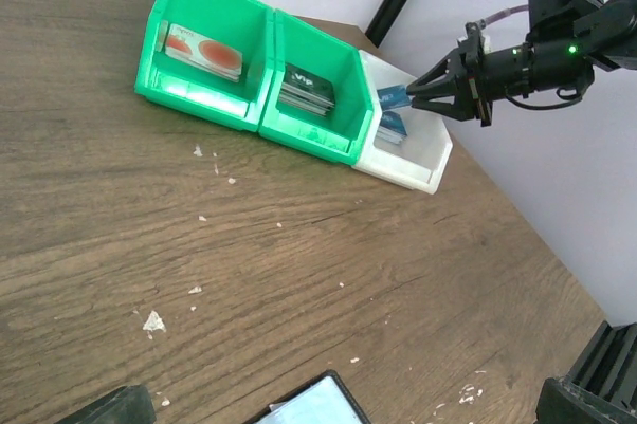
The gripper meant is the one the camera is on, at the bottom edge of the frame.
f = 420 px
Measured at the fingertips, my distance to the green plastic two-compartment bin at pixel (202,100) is 39 centimeters.
